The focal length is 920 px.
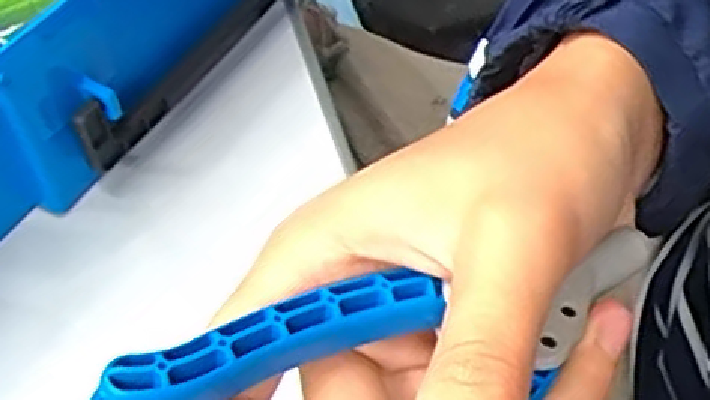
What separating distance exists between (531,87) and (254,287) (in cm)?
8.7

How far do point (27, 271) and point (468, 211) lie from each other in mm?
158

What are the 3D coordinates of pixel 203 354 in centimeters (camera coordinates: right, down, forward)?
(-3.0, 3.1, 18.2)

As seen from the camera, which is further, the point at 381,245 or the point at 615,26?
the point at 615,26

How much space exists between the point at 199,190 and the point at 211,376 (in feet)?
0.423

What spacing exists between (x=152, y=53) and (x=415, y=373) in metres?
0.157

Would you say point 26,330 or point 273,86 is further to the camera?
point 273,86

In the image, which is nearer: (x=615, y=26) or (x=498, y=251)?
(x=498, y=251)

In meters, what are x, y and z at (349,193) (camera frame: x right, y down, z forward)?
(-0.001, -0.002, 0.215)

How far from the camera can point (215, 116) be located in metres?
0.320

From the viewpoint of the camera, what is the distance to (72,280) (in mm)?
283

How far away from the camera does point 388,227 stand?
201 millimetres

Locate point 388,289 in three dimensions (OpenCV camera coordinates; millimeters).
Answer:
(7, 20, 201)

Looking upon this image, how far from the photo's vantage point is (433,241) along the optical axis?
0.197m

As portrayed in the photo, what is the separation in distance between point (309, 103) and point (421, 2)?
353mm

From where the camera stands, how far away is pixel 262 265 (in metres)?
0.206

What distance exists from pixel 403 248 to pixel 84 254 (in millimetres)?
129

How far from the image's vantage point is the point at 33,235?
11.46 inches

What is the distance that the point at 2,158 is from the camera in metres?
0.270

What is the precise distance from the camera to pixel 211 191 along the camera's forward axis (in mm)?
303

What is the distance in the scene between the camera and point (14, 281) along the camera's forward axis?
0.282 meters

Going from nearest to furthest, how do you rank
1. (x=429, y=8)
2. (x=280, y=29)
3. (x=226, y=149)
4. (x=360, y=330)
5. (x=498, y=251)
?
(x=498, y=251) < (x=360, y=330) < (x=226, y=149) < (x=280, y=29) < (x=429, y=8)

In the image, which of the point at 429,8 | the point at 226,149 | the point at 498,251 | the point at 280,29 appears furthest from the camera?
the point at 429,8
